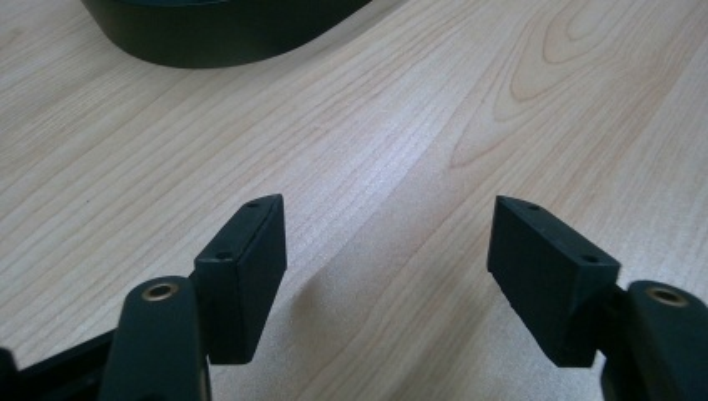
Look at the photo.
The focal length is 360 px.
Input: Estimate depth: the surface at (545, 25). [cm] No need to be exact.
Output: 18 cm.
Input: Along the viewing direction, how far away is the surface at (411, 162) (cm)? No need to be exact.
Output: 14 cm.
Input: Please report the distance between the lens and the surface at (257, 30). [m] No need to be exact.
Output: 0.16 m.
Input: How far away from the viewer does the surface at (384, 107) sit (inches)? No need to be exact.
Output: 6 in.
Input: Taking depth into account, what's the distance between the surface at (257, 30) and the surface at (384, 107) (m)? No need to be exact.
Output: 0.07 m.
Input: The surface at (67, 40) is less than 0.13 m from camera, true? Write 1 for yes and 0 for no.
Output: 0
